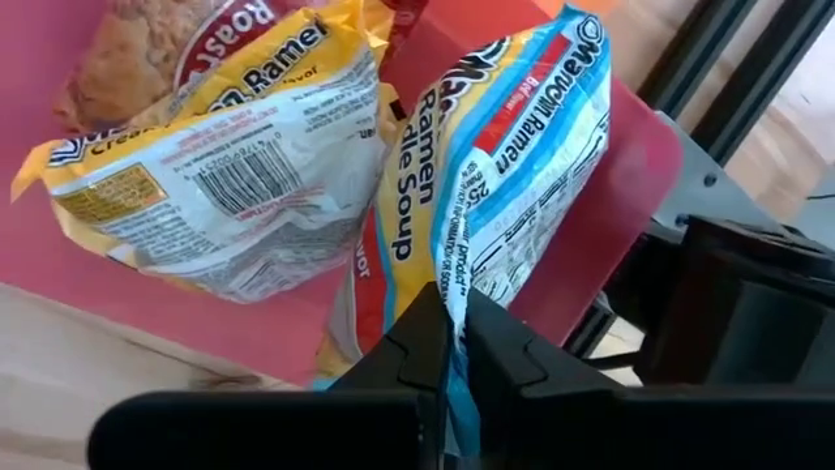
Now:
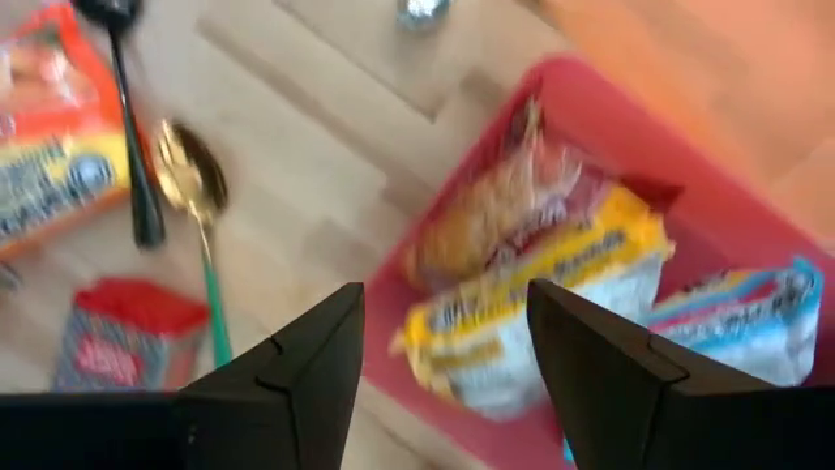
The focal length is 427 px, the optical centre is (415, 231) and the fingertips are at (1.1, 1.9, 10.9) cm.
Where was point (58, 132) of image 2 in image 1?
out of view
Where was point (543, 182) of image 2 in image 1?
out of view
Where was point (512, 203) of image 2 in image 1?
[180, 2]
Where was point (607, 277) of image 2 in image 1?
[307, 85]
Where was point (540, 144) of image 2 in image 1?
out of view
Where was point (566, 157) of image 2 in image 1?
out of view
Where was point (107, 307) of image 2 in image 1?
out of view
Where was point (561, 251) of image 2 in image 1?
[253, 58]
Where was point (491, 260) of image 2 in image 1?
[174, 86]
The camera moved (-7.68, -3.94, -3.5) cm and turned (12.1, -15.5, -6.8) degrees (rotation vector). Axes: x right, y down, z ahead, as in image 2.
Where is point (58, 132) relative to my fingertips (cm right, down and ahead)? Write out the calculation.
Match in image 1: out of view, so can't triangulate
Depth ≈ 24.4 cm
Right of the camera ≈ -20.7 cm
Down from the camera ≈ -5.7 cm
Offset = (right, down, depth) - fingertips = (-20.7, -5.7, 24.4) - (1.1, 1.9, 10.9) = (-21.8, -7.6, 13.5) cm
Between the fingers? no
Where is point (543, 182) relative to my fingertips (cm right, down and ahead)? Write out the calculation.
Match in image 1: out of view, so can't triangulate
Depth ≈ 21.1 cm
Right of the camera = (x - centre x) * depth / focal length = (543 - 415) * 21.1 / 427 = 6.3 cm
Down from the camera = (y - centre y) * depth / focal length = (182 - 231) * 21.1 / 427 = -2.4 cm
Offset = (right, down, depth) - fingertips = (6.3, -2.4, 21.1) - (1.1, 1.9, 10.9) = (5.2, -4.3, 10.2) cm
Between the fingers? no
